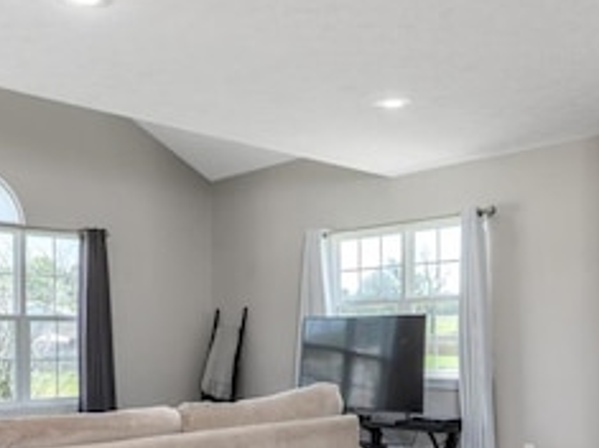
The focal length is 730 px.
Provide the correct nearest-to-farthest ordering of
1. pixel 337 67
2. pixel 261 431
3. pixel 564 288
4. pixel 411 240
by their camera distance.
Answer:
1. pixel 261 431
2. pixel 337 67
3. pixel 564 288
4. pixel 411 240

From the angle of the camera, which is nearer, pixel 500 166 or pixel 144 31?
pixel 144 31

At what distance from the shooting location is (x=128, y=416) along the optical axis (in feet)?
7.90

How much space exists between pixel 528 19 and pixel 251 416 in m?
1.86

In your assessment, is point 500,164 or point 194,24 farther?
point 500,164

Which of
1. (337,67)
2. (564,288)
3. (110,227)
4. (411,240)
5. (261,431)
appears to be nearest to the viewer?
(261,431)

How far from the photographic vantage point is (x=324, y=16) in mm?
2893

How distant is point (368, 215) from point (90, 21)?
10.5 ft

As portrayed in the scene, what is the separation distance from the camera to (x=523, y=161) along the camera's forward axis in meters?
4.82

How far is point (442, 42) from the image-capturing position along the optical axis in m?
3.14

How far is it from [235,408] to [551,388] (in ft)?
8.63

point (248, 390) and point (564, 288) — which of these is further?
point (248, 390)

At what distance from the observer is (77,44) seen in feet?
10.4

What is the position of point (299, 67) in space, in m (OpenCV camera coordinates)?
(0.01, -0.68, 3.41)

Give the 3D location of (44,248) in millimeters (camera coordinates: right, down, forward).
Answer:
(-2109, 235, 6121)

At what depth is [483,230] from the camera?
4.91 metres

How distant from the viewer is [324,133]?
444 cm

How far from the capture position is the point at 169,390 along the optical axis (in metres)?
6.64

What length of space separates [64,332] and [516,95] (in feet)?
13.9

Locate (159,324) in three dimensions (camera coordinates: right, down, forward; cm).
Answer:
(-128, 95, 665)

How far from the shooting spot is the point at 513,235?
15.8ft

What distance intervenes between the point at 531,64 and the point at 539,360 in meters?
2.06

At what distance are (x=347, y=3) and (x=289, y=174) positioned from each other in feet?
12.1
